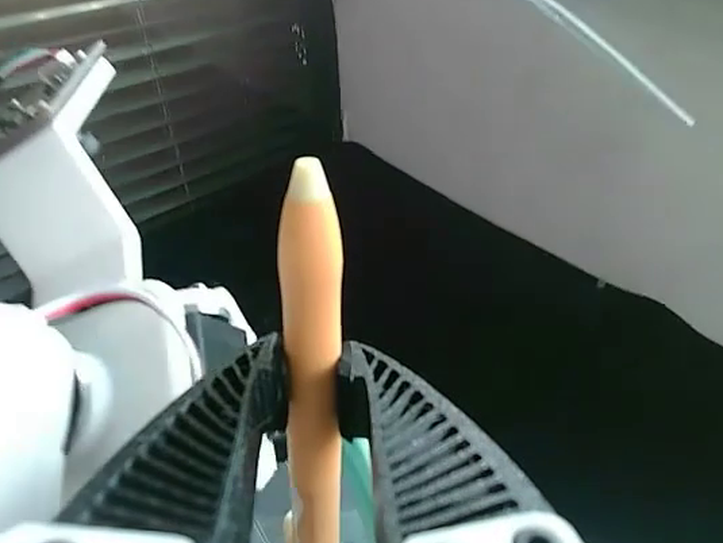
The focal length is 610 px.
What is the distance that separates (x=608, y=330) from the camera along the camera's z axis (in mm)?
515

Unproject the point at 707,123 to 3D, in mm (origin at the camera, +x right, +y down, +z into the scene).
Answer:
(239, -102, 423)

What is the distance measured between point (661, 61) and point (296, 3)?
46.9cm

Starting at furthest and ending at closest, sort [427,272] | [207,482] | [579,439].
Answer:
[427,272] → [579,439] → [207,482]

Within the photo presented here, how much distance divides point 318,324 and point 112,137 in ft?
2.06

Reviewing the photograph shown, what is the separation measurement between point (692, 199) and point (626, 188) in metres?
0.06

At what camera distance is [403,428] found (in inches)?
4.06

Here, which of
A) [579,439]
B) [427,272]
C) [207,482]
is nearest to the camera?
[207,482]

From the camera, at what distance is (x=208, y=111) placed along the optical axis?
28.99 inches

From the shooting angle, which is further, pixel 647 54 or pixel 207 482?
pixel 647 54

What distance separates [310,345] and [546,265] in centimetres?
50.4

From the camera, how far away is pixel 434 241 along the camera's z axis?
0.64m

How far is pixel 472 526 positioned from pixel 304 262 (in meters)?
0.06

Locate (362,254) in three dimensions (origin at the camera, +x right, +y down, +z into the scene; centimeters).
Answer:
(0.1, -1.7, 62.6)

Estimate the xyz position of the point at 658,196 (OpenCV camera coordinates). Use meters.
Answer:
(0.233, -0.059, 0.479)

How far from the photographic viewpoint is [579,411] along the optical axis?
450 mm

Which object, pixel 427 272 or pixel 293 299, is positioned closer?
pixel 293 299

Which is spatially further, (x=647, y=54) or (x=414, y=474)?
(x=647, y=54)

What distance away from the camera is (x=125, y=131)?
67.7 cm

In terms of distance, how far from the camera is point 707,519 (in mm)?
379

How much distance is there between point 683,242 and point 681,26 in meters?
0.16

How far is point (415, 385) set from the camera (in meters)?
0.11

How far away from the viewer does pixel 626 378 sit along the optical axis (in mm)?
472
